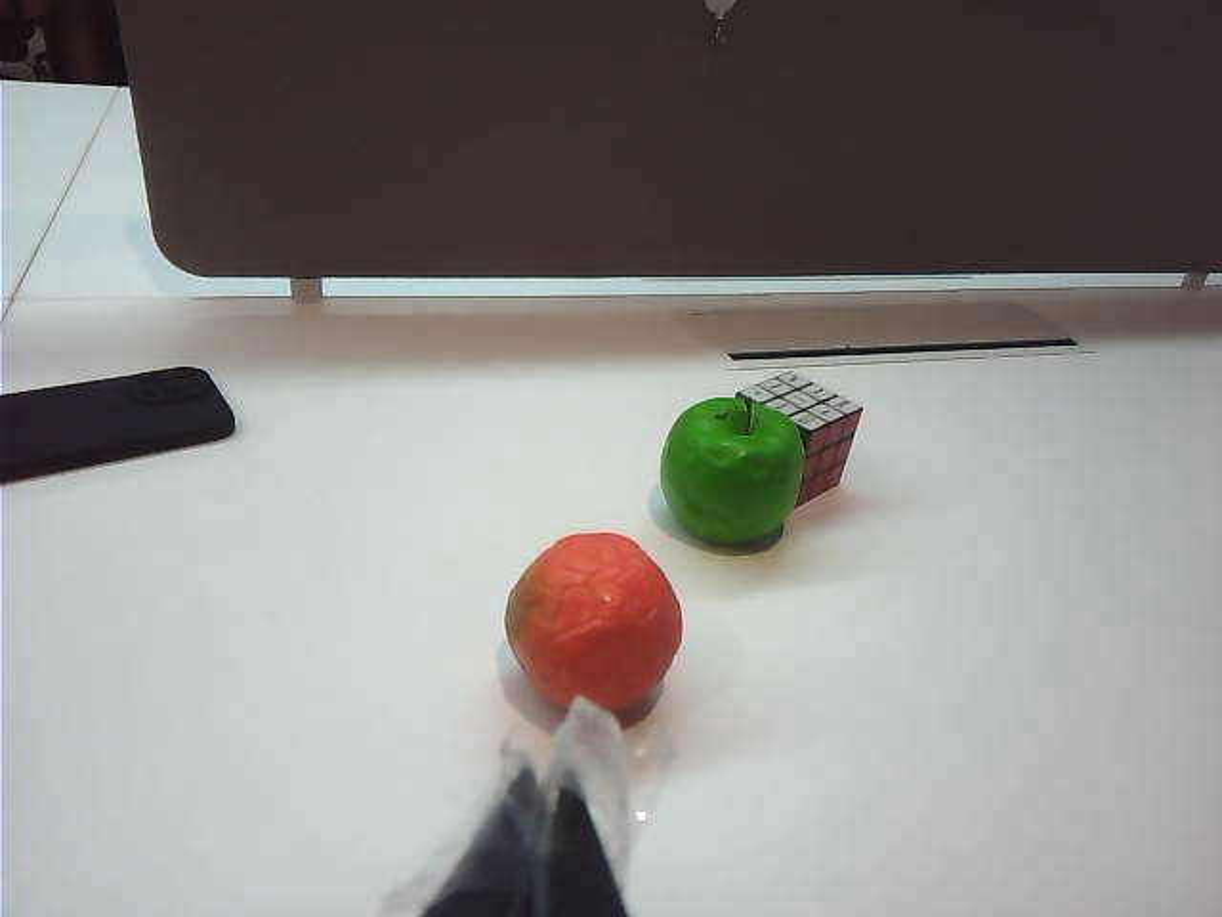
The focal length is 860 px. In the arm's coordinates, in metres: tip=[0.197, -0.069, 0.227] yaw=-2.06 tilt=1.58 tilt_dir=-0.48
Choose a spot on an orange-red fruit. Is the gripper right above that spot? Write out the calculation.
Orange-red fruit: pixel (594, 619)
Where the gripper would land: below the picture
Error right in the picture ≈ 0.006 m
Error up in the picture ≈ 0.200 m
Picture right, in the arm's axes = (cos(yaw), sin(yaw)) = (cos(-2.06), sin(-2.06)) = (-0.470, -0.883)
Picture up, in the arm's axes = (-sin(yaw), cos(yaw)) = (0.883, -0.470)
Move = error right × picture right + error up × picture up = 0.006 × (-0.470, -0.883) + 0.200 × (0.883, -0.470) = (0.174, -0.099) m
New position = tip + move = (0.197, -0.069) + (0.174, -0.099) = (0.371, -0.168) m
Length of the move = √(0.174² + (-0.099)²) = 0.200 m
Lined up (within 0.02 m)? 0.200 ≥ 0.02, so no
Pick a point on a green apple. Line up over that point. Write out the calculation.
Green apple: pixel (730, 472)
Where the gripper would land: below the picture
Error right in the picture ≈ 0.071 m
Error up in the picture ≈ 0.328 m
Picture right, in the arm's axes = (cos(yaw), sin(yaw)) = (cos(-2.06), sin(-2.06)) = (-0.470, -0.883)
Picture up, in the arm's axes = (-sin(yaw), cos(yaw)) = (0.883, -0.470)
Move = error right × picture right + error up × picture up = 0.071 × (-0.470, -0.883) + 0.328 × (0.883, -0.470) = (0.256, -0.217) m
New position = tip + move = (0.197, -0.069) + (0.256, -0.217) = (0.453, -0.286) m
Length of the move = √(0.256² + (-0.217)²) = 0.336 m
Lined up to begin with (within 0.02 m)? 0.336 ≥ 0.02, so no
